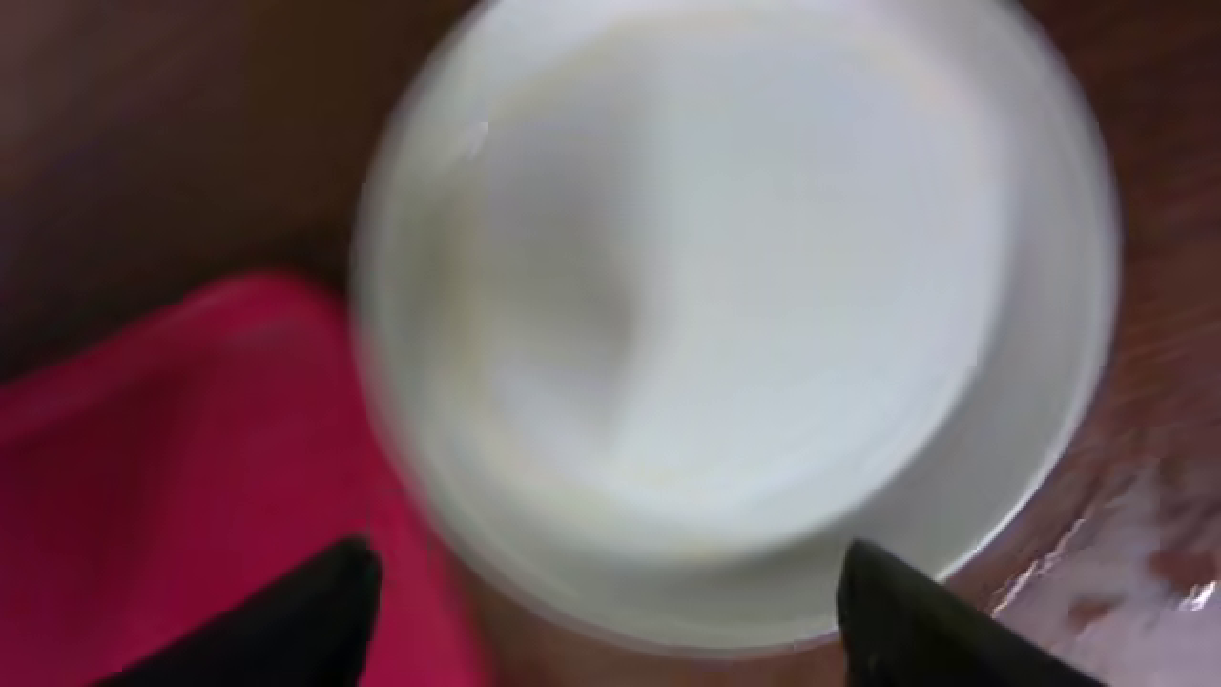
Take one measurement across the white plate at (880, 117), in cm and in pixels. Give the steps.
Physical size ~ 21.6 cm
Edge pixels: (361, 326), (1109, 326)
Apparent size = 1109 - 361 = 748 px
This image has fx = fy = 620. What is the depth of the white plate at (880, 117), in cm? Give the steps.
Depth = focal length * physical size / apparent size = 620 * 21.6 / 748 = 17.9 cm
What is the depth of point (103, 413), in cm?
26.1
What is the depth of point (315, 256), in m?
0.232
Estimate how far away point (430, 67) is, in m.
0.216
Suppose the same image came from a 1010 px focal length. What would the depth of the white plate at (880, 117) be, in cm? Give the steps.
Depth = focal length * physical size / apparent size = 1010 * 21.6 / 748 = 29.2 cm
